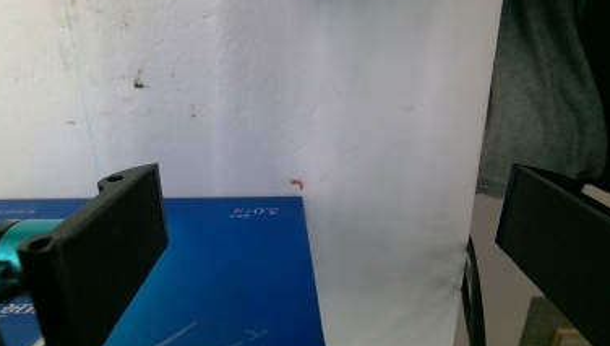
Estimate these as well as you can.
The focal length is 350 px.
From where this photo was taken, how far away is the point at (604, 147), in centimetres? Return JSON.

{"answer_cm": 33.5}

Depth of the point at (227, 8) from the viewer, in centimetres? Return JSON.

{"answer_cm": 23.5}

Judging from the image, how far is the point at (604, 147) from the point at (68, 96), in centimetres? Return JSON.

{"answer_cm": 46.1}

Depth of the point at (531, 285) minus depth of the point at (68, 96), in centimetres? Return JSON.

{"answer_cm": 84.5}

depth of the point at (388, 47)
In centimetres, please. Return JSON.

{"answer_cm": 24.9}

